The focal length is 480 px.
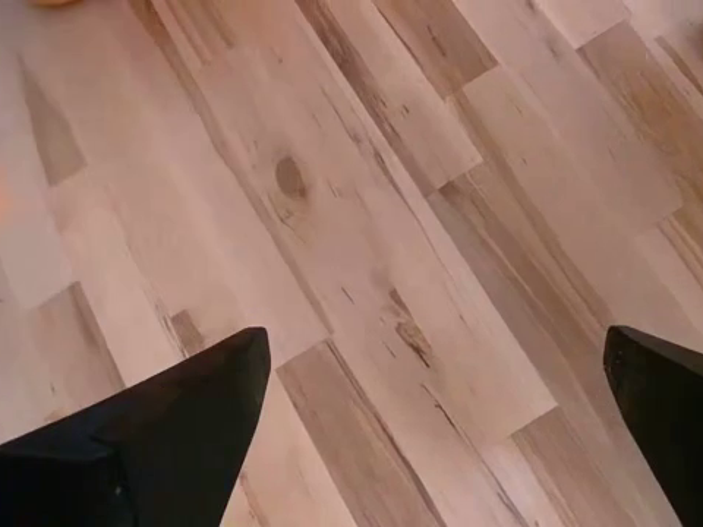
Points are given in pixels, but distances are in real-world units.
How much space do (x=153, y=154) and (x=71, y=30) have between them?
0.126 meters

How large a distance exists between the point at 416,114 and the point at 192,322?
19.4 cm

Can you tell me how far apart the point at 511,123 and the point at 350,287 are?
5.63 inches

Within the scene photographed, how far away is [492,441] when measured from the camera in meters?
0.259

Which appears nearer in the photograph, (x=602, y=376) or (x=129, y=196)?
(x=602, y=376)

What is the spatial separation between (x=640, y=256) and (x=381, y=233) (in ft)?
0.501

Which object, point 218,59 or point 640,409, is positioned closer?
point 640,409

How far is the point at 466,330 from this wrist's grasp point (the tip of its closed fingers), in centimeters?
17.2

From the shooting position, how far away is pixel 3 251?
346mm

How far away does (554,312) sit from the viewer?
264mm

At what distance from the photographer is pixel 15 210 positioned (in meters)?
0.351

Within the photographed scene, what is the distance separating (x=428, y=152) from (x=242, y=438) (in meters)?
0.237

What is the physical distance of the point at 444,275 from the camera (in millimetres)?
281

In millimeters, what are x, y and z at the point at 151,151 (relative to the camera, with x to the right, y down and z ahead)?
(-135, -76, 337)

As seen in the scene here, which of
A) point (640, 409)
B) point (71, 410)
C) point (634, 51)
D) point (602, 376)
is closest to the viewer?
point (640, 409)

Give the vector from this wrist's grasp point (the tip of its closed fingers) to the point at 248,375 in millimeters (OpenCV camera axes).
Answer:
(-41, 4, -11)

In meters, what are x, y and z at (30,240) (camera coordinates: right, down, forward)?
(-0.217, -0.015, 0.344)

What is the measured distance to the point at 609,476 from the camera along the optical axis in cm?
24.3

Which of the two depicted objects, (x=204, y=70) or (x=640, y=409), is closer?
(x=640, y=409)

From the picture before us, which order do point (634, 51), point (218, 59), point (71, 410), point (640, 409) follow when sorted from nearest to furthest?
1. point (640, 409)
2. point (634, 51)
3. point (71, 410)
4. point (218, 59)

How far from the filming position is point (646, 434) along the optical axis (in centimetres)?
8.7

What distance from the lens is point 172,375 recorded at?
0.083 metres

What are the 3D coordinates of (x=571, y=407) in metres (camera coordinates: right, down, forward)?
(0.123, 0.080, 0.253)

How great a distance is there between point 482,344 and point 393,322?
0.054 metres

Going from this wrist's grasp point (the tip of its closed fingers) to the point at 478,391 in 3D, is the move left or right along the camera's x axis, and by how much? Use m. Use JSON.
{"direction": "right", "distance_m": 0.051}

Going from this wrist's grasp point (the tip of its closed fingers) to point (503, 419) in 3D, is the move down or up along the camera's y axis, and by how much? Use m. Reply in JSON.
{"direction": "down", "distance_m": 0.069}

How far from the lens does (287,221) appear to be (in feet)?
1.009
